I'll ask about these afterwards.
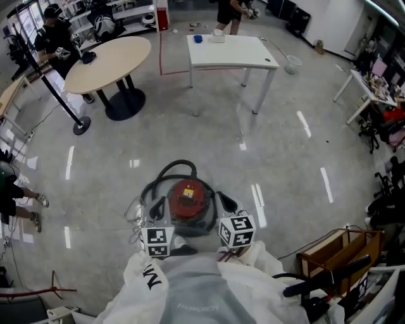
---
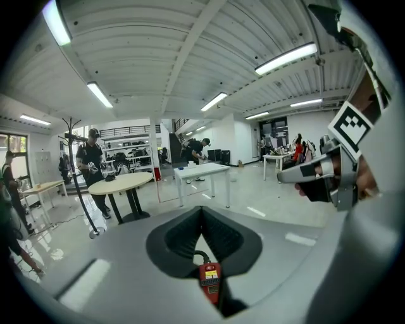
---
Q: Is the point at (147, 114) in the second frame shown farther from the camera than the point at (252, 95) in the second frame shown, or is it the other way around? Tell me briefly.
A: The point at (147, 114) in the second frame shown is farther.
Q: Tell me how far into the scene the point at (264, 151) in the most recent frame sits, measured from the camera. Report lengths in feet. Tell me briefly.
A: The camera is 16.9 feet from the point at (264, 151) in the most recent frame.
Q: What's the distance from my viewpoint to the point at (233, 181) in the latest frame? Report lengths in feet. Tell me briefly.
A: 8.9 feet, roughly.
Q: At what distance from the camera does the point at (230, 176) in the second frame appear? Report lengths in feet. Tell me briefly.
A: Roughly 9.1 feet.
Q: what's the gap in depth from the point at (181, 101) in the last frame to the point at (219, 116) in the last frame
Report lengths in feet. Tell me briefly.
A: My estimate is 5.7 feet.
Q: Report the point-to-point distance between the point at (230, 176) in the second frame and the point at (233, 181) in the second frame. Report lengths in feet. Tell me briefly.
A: That's roughly 0.5 feet.
